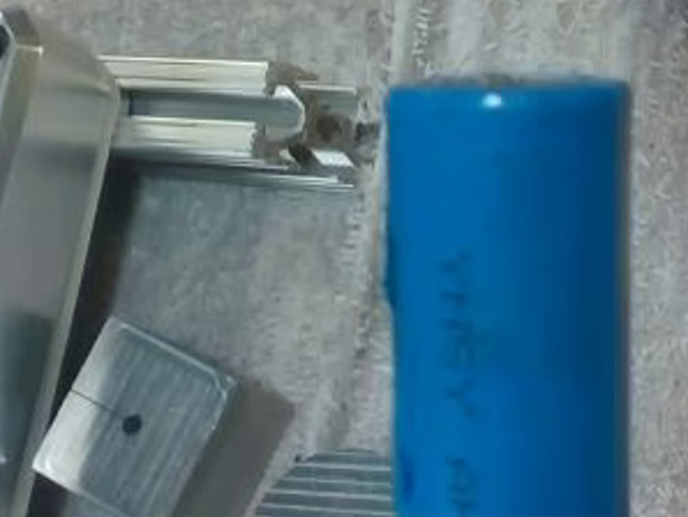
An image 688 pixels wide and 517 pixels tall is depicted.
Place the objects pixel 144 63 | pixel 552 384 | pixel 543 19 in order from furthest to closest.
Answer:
pixel 144 63, pixel 543 19, pixel 552 384

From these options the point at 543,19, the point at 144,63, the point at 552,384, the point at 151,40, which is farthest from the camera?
the point at 151,40

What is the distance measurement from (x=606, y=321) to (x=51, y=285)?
266 mm

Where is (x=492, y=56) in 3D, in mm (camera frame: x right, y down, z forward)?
(36, -49, 337)

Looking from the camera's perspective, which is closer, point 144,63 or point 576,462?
point 576,462

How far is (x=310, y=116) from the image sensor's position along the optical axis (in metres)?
0.339

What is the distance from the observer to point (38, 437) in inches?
13.31

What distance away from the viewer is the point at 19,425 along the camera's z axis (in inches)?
13.13

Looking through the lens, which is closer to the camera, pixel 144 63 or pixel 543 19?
pixel 543 19

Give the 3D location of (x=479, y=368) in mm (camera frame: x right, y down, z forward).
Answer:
(8, 7, 84)

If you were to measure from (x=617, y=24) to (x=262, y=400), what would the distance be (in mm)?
120

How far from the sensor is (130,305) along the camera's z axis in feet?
1.200

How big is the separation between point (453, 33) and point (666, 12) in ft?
0.173

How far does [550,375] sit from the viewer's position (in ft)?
0.277

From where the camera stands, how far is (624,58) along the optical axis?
322 mm

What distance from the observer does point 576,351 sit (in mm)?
85

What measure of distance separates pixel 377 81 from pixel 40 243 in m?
0.090

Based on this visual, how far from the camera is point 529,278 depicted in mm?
83

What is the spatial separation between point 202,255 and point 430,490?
276mm

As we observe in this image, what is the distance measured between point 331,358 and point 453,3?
0.092m

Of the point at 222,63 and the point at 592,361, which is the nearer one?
the point at 592,361

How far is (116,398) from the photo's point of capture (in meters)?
0.326

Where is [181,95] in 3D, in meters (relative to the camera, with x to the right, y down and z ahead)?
(-0.040, -0.040, 0.349)
